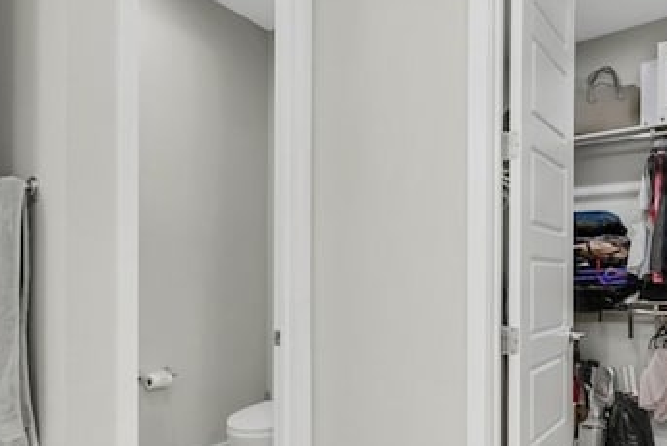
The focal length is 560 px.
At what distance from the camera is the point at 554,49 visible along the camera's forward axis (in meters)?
2.13

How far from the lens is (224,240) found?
305cm

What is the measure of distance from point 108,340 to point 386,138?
1.10 meters

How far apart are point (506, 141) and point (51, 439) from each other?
1.49m

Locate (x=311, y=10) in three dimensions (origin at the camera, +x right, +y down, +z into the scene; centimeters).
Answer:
(-9, -75, 213)

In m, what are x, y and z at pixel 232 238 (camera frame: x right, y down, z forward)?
(-0.57, 0.09, 3.10)

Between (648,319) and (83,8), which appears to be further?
(648,319)

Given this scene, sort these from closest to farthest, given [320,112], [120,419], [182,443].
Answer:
[120,419], [320,112], [182,443]

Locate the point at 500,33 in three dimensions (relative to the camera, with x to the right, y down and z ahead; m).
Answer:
(0.46, -0.53, 1.76)

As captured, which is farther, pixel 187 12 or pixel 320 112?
pixel 187 12

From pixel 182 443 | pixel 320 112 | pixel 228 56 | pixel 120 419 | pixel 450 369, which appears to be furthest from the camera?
pixel 228 56

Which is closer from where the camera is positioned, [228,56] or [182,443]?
[182,443]

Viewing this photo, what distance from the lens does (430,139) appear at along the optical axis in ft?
6.00

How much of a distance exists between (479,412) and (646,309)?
205 cm

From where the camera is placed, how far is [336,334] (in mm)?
1969

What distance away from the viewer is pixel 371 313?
1.90 meters

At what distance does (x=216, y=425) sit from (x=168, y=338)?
0.59 meters

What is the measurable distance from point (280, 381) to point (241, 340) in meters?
1.19

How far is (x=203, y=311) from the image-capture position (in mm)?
2884

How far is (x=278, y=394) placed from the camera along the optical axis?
1.97 meters

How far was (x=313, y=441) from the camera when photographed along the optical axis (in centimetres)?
197

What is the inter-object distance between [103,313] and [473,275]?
3.38ft

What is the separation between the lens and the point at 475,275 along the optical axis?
5.50 ft
